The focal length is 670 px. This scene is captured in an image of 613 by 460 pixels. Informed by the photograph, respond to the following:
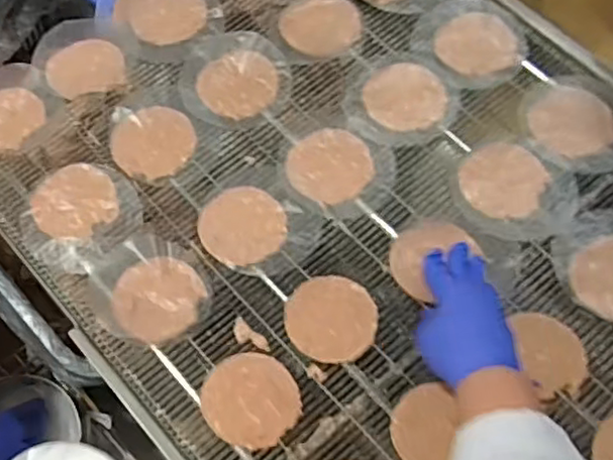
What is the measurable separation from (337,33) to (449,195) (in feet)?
0.742

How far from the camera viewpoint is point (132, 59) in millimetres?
760

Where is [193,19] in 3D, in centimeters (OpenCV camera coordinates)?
(-13.8, -24.4, 80.1)

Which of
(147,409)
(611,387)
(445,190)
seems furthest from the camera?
(445,190)

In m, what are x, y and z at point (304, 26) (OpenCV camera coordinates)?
(-0.010, -0.230, 0.805)

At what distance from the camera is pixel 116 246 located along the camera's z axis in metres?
0.657

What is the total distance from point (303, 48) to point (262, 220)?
221 mm

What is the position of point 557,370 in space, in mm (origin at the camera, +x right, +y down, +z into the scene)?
(224, 132, 646)

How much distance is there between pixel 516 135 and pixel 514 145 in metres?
0.014

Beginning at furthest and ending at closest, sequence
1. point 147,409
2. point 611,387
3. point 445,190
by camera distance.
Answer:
point 445,190, point 611,387, point 147,409

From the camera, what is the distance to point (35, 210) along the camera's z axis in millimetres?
665

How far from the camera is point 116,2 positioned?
2.646 ft

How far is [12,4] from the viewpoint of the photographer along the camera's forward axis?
0.932 meters

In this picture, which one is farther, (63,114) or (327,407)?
(63,114)

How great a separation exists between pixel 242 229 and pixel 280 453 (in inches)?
8.79

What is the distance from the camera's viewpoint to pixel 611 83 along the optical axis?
807 mm

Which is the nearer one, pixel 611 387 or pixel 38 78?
pixel 611 387

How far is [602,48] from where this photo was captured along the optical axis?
249.9 centimetres

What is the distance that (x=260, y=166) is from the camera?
71.8 cm

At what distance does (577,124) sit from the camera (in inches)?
30.42

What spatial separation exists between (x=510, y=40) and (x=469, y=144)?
0.143 m

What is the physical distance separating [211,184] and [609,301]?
1.322ft

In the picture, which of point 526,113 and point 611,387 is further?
point 526,113
